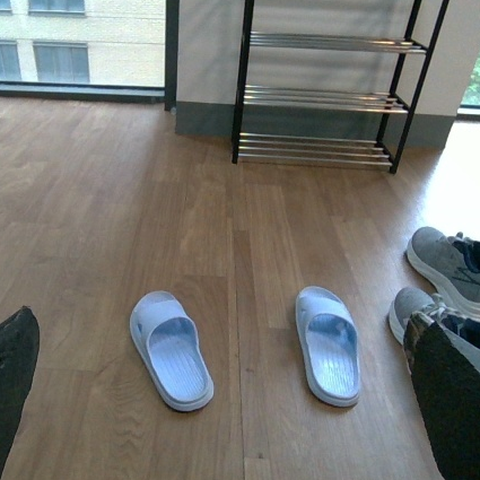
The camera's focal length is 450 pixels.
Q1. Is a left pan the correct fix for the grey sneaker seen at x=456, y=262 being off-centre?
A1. no

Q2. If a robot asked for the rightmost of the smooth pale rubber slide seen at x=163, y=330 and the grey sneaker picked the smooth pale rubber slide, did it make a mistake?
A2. yes

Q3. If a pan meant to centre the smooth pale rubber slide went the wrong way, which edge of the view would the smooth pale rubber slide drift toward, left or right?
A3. left

